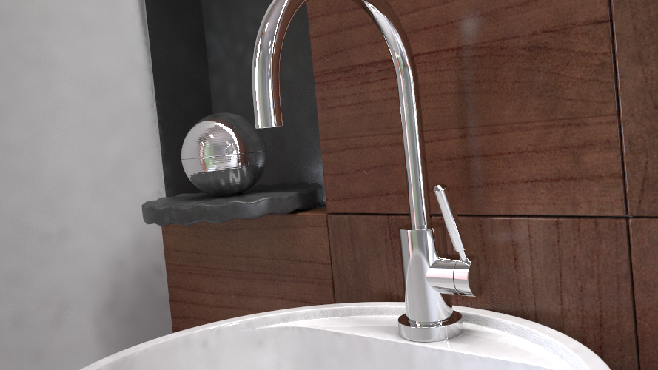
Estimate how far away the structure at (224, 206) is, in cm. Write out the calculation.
Endpoints: (142, 214), (323, 197)
Real size ~ 22.6 cm
Size in pixels = sqrt((323 - 142)**2 + (214 - 197)**2) = 182 px
Focal length ~ 660 px
Depth = focal length * real size / size in pixels = 660 * 22.6 / 182 = 82.0 cm
